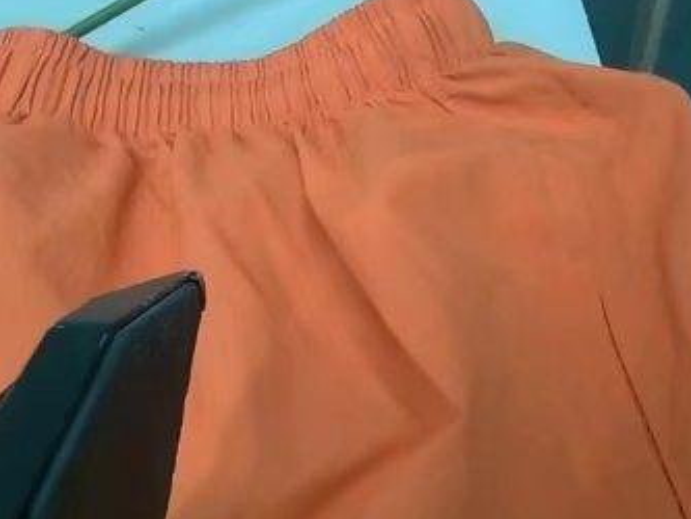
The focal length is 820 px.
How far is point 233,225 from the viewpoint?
0.198m

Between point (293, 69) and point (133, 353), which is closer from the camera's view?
point (133, 353)

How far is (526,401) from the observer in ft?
0.557

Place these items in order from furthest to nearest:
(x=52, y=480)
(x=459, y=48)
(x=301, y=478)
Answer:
(x=459, y=48)
(x=301, y=478)
(x=52, y=480)

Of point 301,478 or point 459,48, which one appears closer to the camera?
point 301,478

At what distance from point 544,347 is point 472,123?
0.226 feet

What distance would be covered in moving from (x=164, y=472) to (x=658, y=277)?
11.9 centimetres

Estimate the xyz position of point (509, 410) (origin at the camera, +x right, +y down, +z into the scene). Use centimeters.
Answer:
(3.4, 3.1, 16.8)

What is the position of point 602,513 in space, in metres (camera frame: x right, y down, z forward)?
(0.050, 0.050, 0.157)

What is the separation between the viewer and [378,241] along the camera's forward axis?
188mm

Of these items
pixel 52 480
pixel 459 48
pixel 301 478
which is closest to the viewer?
pixel 52 480

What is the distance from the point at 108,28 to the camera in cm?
27.3

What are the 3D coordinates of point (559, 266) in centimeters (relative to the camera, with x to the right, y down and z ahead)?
(4.7, 0.2, 17.9)

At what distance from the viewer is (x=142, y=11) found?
0.906ft

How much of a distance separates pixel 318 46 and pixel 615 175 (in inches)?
3.57

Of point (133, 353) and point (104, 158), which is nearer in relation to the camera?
point (133, 353)

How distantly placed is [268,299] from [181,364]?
86 millimetres

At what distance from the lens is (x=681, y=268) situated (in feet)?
0.552

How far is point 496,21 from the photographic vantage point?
0.255 meters

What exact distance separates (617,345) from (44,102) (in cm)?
16.2

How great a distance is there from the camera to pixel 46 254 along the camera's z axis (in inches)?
7.62

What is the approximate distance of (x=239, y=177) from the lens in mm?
208

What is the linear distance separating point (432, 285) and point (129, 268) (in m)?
0.073
